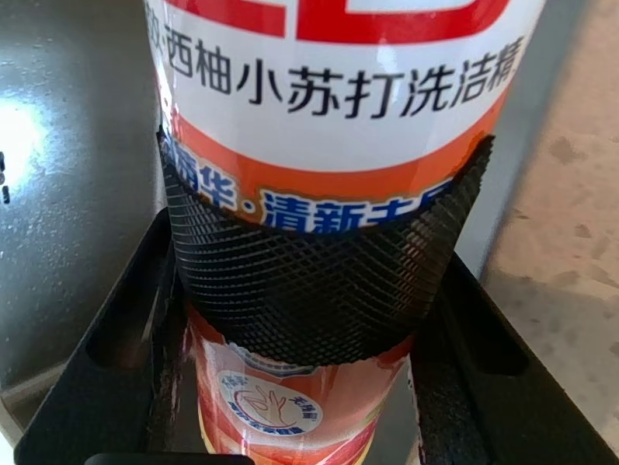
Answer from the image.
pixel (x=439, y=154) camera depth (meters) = 0.068
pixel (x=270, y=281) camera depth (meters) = 0.078
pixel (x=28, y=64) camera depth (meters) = 0.389
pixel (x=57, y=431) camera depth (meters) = 0.071
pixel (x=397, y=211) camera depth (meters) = 0.071
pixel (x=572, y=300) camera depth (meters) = 0.111
